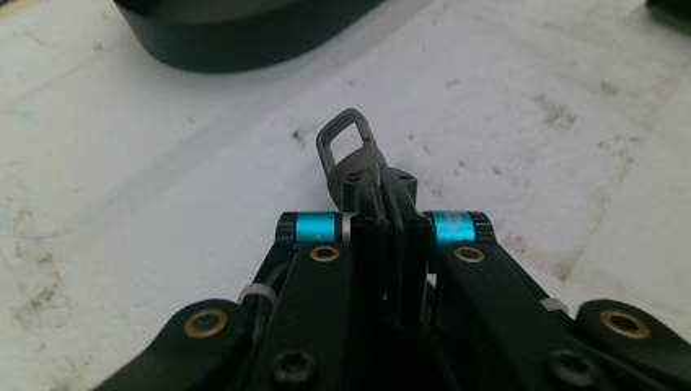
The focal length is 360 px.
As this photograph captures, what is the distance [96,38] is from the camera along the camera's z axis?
0.739ft

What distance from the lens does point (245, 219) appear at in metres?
0.145

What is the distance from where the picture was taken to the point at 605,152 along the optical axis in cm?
14.7

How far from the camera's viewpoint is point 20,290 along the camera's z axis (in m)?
0.136

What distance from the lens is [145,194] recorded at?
0.155m

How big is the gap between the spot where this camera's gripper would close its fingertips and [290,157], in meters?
0.063

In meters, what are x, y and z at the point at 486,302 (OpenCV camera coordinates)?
(0.024, 0.018, 0.061)

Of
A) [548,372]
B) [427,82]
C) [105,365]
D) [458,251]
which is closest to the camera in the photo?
[548,372]

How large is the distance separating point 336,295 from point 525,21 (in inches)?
8.07

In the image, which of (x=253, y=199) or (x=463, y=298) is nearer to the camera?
(x=463, y=298)

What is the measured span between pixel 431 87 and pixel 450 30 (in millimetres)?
49

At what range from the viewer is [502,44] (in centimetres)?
18.8

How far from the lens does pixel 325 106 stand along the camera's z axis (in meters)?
0.174

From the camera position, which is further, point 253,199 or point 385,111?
point 385,111

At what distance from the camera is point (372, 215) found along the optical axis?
0.298 ft

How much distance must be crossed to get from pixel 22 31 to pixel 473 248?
1.038 feet

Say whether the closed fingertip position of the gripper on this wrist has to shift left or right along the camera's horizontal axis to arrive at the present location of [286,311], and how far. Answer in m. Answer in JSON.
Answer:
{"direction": "left", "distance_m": 0.019}

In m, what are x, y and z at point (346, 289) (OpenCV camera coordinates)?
(0.000, 0.017, 0.064)

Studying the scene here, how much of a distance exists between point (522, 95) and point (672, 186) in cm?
6.9

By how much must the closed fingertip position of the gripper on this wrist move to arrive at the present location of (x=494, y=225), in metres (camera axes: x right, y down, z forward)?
(0.047, 0.004, 0.020)

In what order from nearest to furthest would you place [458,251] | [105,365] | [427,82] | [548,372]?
1. [548,372]
2. [458,251]
3. [105,365]
4. [427,82]

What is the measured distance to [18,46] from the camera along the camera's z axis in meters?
0.228

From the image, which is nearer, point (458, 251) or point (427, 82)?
point (458, 251)

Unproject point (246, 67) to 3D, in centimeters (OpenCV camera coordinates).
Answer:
(-5.4, -6.9, 19.1)

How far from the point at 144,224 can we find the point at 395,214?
0.114 meters

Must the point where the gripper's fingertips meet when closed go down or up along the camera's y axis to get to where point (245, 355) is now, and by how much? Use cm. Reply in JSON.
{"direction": "down", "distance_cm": 1.9}

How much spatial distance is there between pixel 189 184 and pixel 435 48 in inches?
5.68
